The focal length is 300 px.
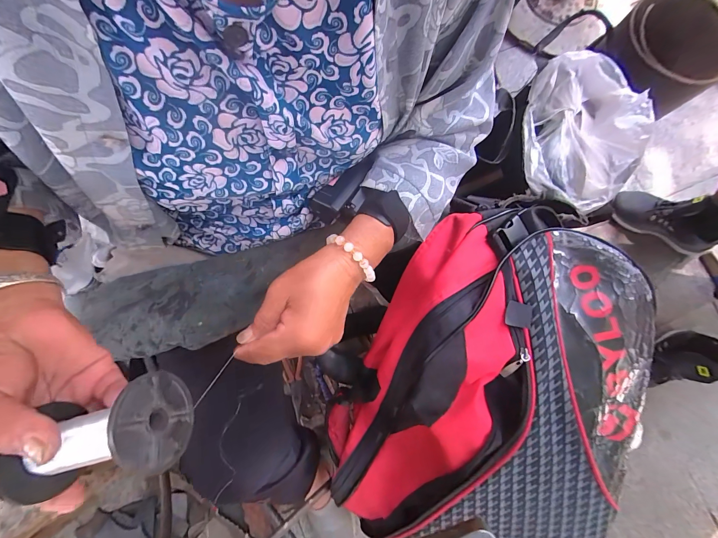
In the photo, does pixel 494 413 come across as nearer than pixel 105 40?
No

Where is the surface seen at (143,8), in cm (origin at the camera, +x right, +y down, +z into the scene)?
(-10.6, -12.9, 14.9)

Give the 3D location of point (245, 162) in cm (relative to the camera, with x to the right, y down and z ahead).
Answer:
(-9.2, -8.6, 24.3)

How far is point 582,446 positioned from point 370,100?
0.413 meters

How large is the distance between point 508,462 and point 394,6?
1.461 ft

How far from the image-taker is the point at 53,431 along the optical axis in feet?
0.584

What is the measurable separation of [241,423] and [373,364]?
206 mm

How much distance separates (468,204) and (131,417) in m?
0.399

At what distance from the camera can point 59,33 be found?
0.151 meters

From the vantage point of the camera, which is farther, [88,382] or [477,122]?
[477,122]

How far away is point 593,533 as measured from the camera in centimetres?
35.8

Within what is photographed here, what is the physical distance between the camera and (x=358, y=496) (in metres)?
0.445

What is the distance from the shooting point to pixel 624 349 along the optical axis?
329mm

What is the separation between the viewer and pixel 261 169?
0.254 metres

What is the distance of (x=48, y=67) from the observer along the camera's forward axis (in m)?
0.157

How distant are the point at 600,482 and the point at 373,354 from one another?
297 millimetres

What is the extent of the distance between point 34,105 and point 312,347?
0.737ft

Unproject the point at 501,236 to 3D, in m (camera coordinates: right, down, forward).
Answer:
(0.178, -0.040, 0.378)

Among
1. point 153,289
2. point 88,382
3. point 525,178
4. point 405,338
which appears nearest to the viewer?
point 88,382

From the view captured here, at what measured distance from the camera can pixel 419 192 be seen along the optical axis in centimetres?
29.0

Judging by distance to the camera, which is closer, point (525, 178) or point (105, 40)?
point (105, 40)

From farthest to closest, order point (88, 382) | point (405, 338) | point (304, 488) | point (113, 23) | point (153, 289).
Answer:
point (304, 488), point (405, 338), point (153, 289), point (88, 382), point (113, 23)

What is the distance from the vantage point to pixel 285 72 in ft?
0.664
